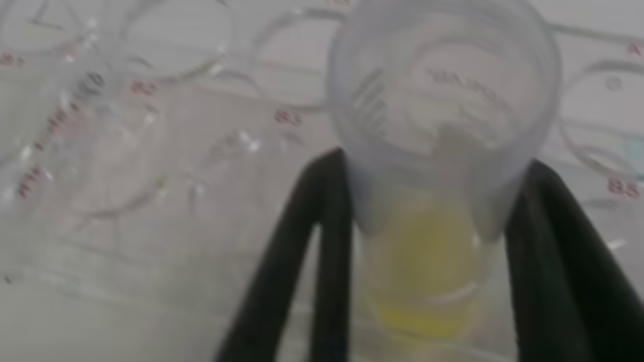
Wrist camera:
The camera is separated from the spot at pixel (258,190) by 20.8 cm.
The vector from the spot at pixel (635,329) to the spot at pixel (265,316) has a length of 5.1 cm.
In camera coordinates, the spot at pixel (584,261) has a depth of 8.9 cm.
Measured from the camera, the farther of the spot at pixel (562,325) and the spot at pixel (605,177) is the spot at pixel (605,177).
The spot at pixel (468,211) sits 10.8 cm from the camera.
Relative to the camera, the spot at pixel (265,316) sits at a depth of 8.8 cm.
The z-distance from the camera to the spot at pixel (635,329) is 7.7 cm.
